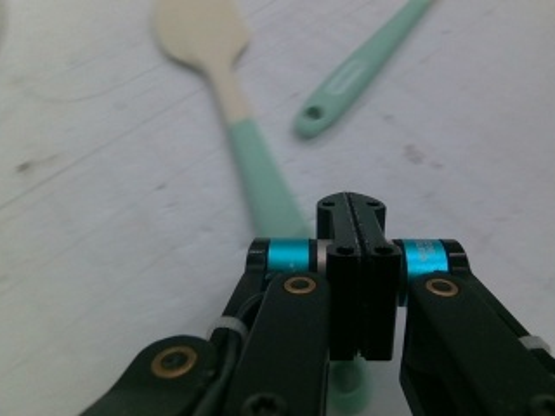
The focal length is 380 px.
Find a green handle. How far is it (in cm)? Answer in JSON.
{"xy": [281, 222], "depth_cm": 12.9}
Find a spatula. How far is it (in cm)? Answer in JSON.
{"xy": [202, 30], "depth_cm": 18.0}
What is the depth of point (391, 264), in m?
0.08
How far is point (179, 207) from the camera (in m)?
0.13
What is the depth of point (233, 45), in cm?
17.4
